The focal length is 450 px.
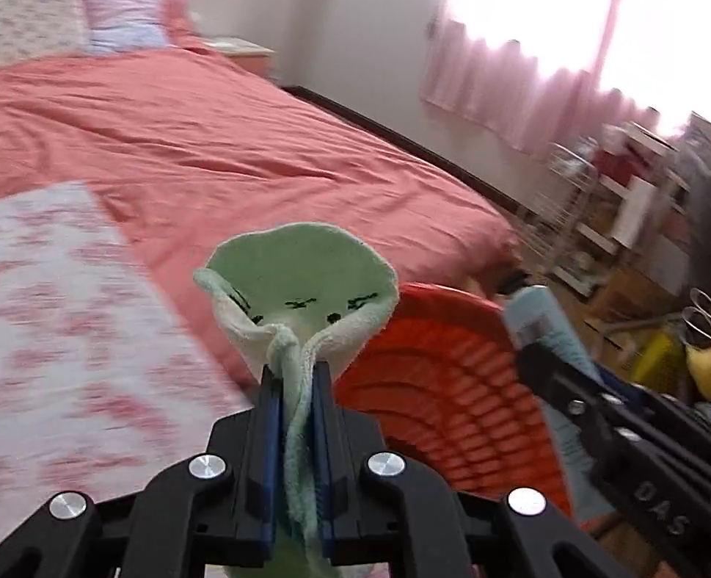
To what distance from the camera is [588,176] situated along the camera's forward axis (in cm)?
175.5

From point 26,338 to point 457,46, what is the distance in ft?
8.36

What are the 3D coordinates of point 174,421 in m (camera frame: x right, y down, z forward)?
(-0.103, 0.079, 0.241)

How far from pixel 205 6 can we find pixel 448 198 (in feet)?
6.58

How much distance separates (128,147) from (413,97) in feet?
6.61

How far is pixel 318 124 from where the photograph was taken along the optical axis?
4.619ft

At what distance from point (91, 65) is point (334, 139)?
109.0cm

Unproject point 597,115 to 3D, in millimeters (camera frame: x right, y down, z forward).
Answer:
(1229, -825, 1899)

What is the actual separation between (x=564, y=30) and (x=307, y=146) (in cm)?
162.8

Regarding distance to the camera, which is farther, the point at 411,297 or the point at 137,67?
the point at 137,67

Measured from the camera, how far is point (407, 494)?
7.2cm

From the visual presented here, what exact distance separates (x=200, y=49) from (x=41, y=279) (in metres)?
1.94

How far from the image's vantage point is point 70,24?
4.645ft

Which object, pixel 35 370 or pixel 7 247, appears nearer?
pixel 35 370

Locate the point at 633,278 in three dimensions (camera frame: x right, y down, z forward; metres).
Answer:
(1.184, -0.028, 1.656)

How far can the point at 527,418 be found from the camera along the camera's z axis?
43.2 centimetres

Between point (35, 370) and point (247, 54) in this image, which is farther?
point (247, 54)

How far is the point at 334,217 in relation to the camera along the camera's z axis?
0.95 m

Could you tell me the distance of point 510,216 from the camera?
2.31 meters

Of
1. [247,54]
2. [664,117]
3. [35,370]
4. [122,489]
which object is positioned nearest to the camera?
[122,489]

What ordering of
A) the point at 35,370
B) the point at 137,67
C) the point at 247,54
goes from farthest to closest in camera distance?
the point at 247,54, the point at 137,67, the point at 35,370

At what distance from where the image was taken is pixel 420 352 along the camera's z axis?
46.7cm

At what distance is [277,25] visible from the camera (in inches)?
103.03
